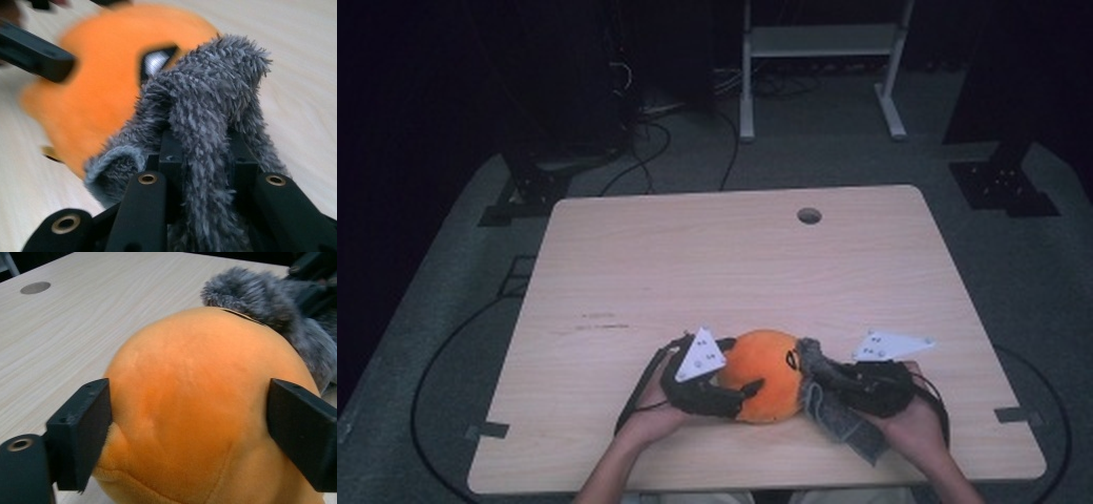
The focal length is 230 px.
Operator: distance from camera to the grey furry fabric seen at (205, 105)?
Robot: 79 mm.
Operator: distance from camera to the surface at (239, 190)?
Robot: 72 mm.
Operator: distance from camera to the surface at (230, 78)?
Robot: 82 mm.
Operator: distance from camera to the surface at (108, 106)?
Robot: 92 mm.
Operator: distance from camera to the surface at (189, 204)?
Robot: 71 mm.
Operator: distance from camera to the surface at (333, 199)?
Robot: 138 mm.
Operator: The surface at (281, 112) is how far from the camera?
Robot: 184 mm.
